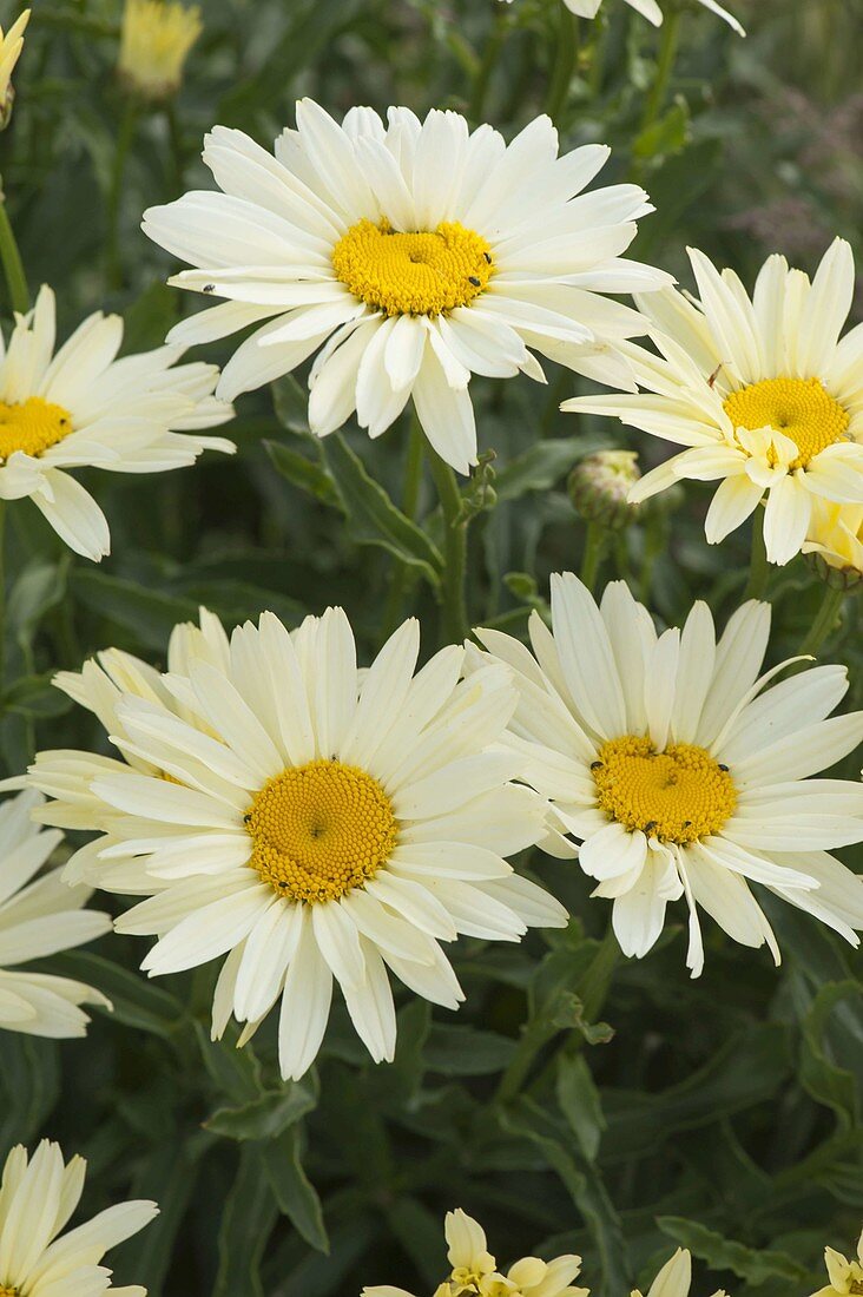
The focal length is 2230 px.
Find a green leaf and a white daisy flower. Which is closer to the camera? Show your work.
Green leaf: pixel (377, 513), depth ≈ 45.1 cm
White daisy flower: pixel (408, 262), depth ≈ 40.2 cm
Compare the depths: 40.2 < 45.1
Closer: white daisy flower
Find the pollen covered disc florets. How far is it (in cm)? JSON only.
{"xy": [413, 268], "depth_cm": 39.9}
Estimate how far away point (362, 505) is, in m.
0.452
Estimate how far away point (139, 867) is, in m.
0.375
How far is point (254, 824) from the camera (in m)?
0.386
